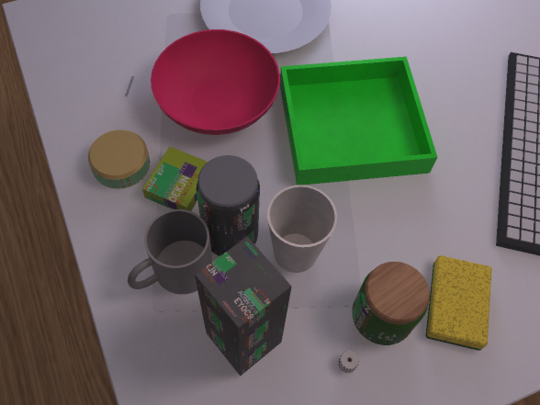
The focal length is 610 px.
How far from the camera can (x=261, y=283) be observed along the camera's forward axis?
0.599m

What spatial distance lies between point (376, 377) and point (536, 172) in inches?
15.47

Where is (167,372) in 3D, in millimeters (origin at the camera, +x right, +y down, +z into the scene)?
(-127, 211, 755)

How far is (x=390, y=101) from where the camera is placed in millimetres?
964

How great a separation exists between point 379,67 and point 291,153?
20.5cm

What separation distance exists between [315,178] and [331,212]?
0.443 ft

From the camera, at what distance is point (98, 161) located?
33.73 inches

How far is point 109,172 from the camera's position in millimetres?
849

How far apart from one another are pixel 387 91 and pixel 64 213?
529mm

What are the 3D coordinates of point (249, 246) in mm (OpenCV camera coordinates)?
(-21, 45, 618)

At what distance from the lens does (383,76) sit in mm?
983

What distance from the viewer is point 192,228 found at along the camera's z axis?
2.611 ft

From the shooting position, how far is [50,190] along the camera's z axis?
1.892 metres

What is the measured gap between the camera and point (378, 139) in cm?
92.9
